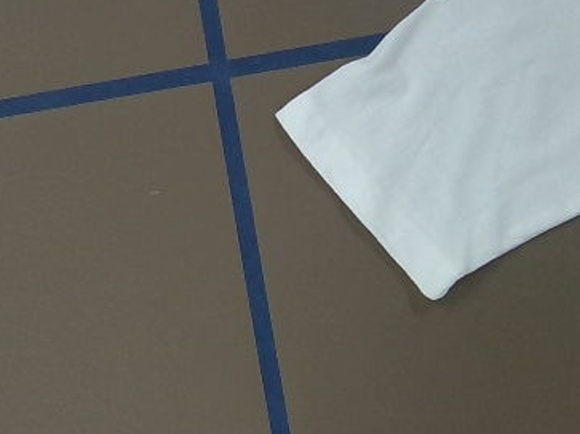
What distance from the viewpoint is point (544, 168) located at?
401mm

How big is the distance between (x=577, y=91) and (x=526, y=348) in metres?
0.141

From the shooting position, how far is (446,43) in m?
0.405

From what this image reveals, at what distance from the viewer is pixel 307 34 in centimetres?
40.7

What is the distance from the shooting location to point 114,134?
406 mm

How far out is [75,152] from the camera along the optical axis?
0.406m

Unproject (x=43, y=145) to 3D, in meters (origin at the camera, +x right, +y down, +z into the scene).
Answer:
(-0.135, -0.039, 0.406)

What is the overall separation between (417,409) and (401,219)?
102mm

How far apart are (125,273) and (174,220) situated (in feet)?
0.129

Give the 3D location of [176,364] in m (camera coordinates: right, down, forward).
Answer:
(-0.061, 0.080, 0.399)

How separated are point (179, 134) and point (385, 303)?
0.145 metres

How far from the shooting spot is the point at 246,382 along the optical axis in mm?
398

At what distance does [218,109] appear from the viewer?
0.406m

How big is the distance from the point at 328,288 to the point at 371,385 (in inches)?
2.24

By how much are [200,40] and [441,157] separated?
5.74 inches

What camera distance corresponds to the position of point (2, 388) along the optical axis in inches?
15.75

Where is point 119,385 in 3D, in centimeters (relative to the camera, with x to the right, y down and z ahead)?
(-9.2, 9.1, 39.9)

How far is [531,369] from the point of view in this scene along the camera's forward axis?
39.7 cm
